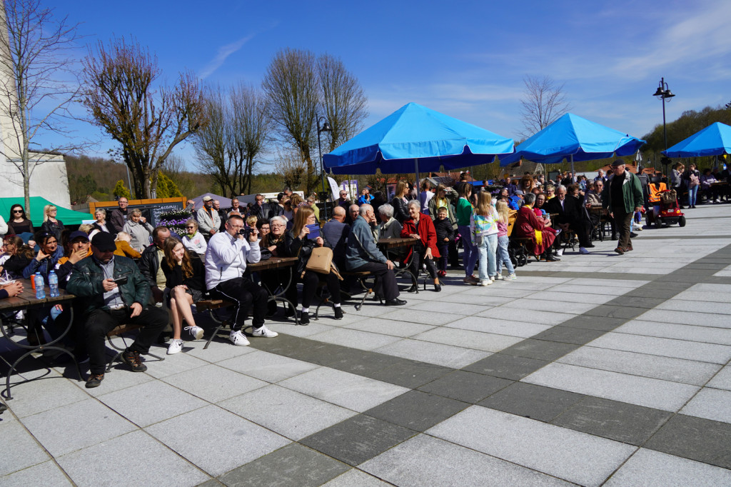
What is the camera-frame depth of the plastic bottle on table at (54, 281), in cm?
492.6
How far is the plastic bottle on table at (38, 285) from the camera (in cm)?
507.8
